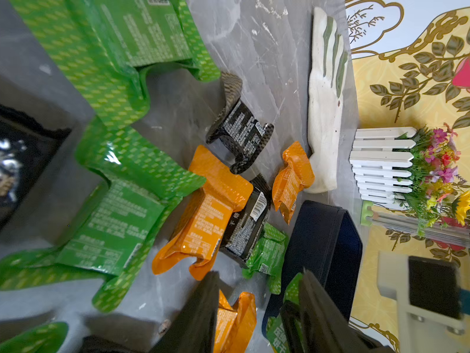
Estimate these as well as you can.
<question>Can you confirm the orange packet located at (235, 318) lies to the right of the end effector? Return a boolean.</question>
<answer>False</answer>
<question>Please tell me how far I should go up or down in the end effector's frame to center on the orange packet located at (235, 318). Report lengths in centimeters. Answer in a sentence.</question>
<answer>Aligning the fingers with the orange packet located at (235, 318), as seen in the wrist camera, takes a vertical move of 11.0cm down.</answer>
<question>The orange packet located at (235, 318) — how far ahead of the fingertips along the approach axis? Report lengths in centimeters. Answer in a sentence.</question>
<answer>Measured along the approach axis, the fingertips are short of the orange packet located at (235, 318) by 4.4cm.</answer>
